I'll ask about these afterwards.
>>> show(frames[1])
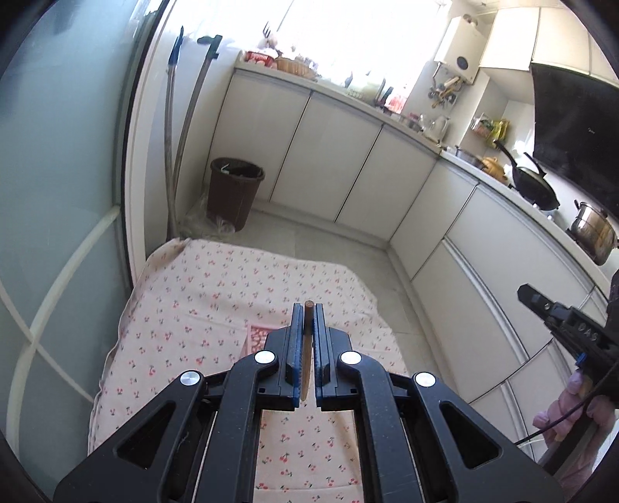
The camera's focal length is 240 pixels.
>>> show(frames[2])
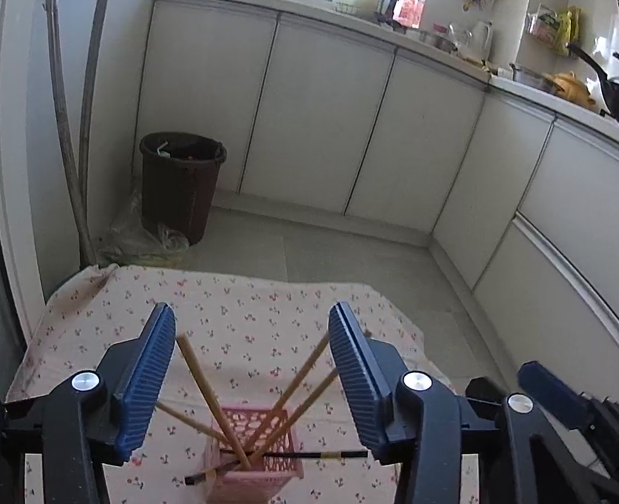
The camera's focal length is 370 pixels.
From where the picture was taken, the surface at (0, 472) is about 48 mm away.
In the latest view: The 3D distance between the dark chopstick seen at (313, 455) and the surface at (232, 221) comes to 1095 mm.
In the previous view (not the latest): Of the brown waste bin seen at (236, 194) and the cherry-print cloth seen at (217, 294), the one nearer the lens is the cherry-print cloth.
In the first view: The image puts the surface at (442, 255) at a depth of 1025 mm.
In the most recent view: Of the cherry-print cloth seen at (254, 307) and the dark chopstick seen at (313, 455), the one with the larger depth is the cherry-print cloth.
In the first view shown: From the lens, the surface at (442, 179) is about 1119 mm away.
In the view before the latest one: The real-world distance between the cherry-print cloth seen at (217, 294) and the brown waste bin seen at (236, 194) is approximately 605 mm.
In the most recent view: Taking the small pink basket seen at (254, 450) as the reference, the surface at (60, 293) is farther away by 158 mm.
